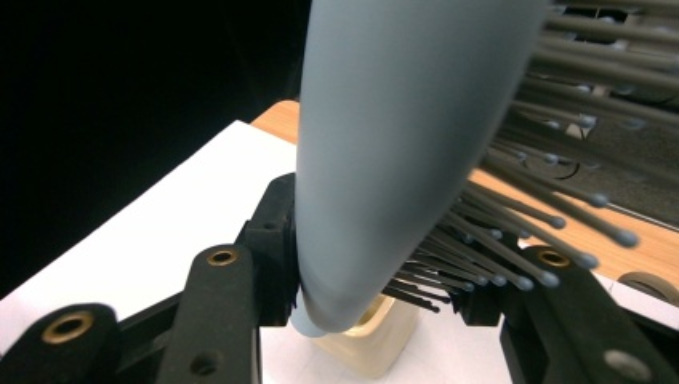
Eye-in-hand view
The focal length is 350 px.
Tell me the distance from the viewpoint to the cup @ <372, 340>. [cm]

About 20.9 cm

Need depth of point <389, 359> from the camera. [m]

About 0.258 m

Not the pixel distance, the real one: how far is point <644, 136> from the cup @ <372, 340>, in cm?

About 158.0 cm

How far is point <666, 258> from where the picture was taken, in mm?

About 325 mm

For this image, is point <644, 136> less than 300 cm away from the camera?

Yes

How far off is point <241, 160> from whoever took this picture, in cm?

About 49.0 cm

